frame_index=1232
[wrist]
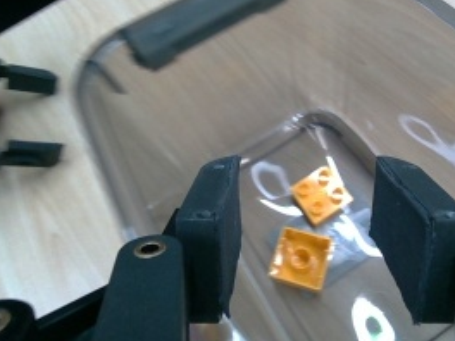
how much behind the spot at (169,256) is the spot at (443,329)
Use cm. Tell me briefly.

Around 13.9 cm deeper.

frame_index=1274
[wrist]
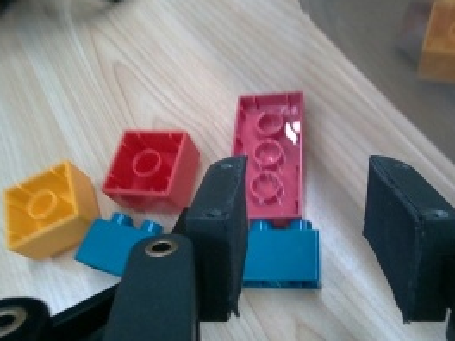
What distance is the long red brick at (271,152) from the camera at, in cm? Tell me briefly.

Around 16.7 cm.

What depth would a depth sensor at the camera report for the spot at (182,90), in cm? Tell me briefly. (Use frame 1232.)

Roughly 23.2 cm.

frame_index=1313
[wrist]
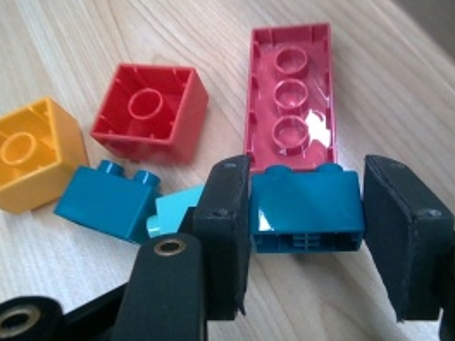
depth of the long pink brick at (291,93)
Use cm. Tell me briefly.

Approximately 14.0 cm.

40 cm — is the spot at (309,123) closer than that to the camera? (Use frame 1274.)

yes

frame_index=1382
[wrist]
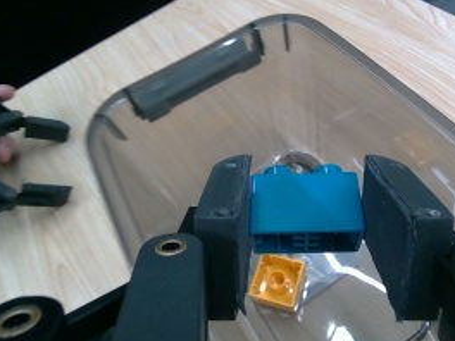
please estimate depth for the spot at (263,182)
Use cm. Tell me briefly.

The spot at (263,182) sits about 10.7 cm away.

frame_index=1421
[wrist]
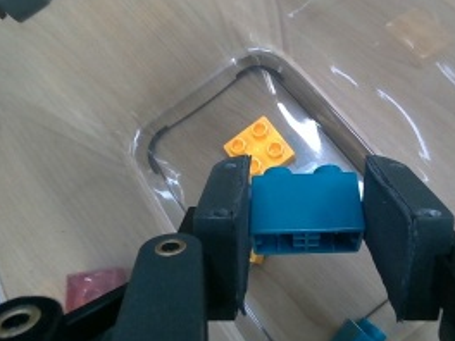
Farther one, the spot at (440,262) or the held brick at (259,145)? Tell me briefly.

The held brick at (259,145) is the farther one.

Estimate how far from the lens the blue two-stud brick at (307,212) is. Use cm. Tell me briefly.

It's 9.7 cm away.

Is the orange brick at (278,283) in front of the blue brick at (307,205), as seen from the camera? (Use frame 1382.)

no

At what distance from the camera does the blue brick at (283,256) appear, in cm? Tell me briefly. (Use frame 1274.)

The camera is 13.8 cm from the blue brick at (283,256).

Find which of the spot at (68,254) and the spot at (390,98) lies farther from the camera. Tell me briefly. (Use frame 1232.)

My answer is the spot at (68,254).

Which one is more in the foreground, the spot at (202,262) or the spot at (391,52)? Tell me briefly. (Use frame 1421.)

I'd say the spot at (202,262).

